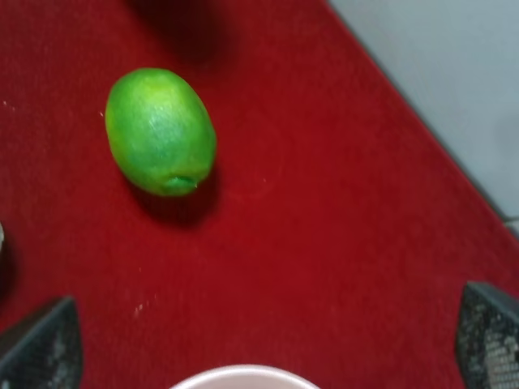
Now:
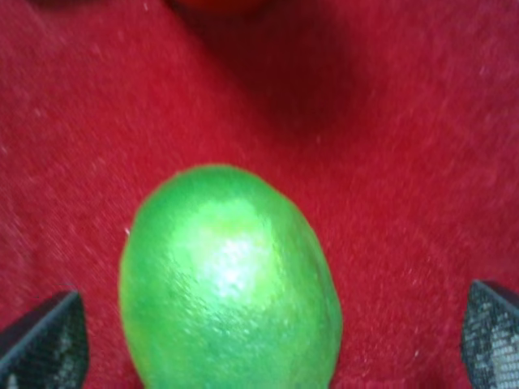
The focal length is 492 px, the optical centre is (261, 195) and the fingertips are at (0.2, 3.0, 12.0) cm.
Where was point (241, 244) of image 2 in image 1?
[164, 92]
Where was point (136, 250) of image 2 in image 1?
[114, 100]
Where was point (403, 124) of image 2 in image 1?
[251, 58]
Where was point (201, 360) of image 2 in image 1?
[149, 140]
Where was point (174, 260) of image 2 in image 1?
[134, 100]
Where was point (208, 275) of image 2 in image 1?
[150, 105]
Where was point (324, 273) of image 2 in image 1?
[205, 112]
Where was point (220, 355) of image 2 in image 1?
[158, 137]
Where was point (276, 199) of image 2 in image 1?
[180, 79]
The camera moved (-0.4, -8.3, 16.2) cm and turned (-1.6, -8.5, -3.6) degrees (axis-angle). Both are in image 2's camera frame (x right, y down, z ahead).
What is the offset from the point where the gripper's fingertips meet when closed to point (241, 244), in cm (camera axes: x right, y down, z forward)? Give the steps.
Match in image 1: (164, 92)
Lens distortion: small
With the camera's turn undone = (164, 92) rotated by (1.6, 8.5, 3.6) degrees = (245, 76)
Shift in y = 76 - 244 = -168 px
Pixels from centre = 76 - 195 = -119 px
Depth = (focal length * move down - pixels from centre * move ahead) / shift = (492 * (-8.3) - (-119) * 16.2) / (-168) = (-4083.6 - (-1927.8)) / (-168) = -2155.8 / (-168) = 12.8 cm
Right of the camera = (x - centre x) * depth / focal length = (241 - 261) * 12.8 / 492 = -0.5 cm
Down from the camera = (y - centre y) * depth / focal length = (244 - 195) * 12.8 / 492 = 1.3 cm
Offset = (right, down, depth) - fingertips = (-0.5, 1.3, 12.8) - (0.2, 3.0, 12.0) = (-0.7, -1.7, 0.8) cm
If I closed now, would that point be between the fingertips? maybe
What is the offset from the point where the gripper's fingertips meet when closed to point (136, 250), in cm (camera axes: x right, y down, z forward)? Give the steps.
Match in image 1: (114, 100)
Lens distortion: small
With the camera's turn undone = (114, 100) rotated by (1.6, 8.5, 3.6) degrees = (196, 82)
Shift in y = 82 - 250 = -168 px
Pixels from centre = 82 - 195 = -113 px
Depth = (focal length * move down - pixels from centre * move ahead) / shift = (492 * (-8.3) - (-113) * 16.2) / (-168) = (-4083.6 - (-1830.6)) / (-168) = -2253 / (-168) = 13.4 cm
Right of the camera = (x - centre x) * depth / focal length = (136 - 261) * 13.4 / 492 = -3.4 cm
Down from the camera = (y - centre y) * depth / focal length = (250 - 195) * 13.4 / 492 = 1.5 cm
Offset = (right, down, depth) - fingertips = (-3.4, 1.5, 13.4) - (0.2, 3.0, 12.0) = (-3.6, -1.5, 1.4) cm
If I closed now, would that point be between the fingertips? no
